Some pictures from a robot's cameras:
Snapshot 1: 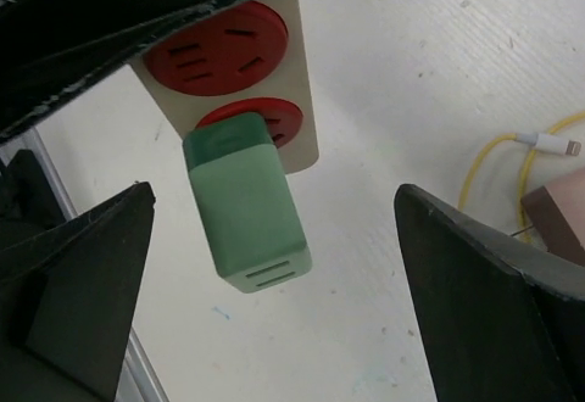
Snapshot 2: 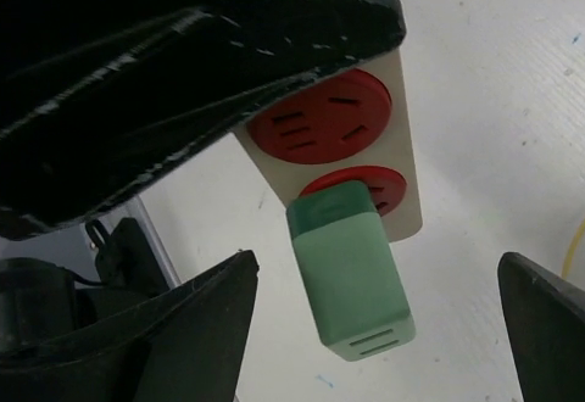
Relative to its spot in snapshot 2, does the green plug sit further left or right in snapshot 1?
left
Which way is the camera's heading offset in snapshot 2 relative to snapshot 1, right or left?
left
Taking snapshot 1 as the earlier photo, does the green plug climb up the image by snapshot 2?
no
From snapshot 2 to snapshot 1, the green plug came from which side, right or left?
right
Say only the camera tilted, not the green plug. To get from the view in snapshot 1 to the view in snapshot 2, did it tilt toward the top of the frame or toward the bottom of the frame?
toward the top of the frame
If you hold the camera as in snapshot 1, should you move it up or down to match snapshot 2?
up
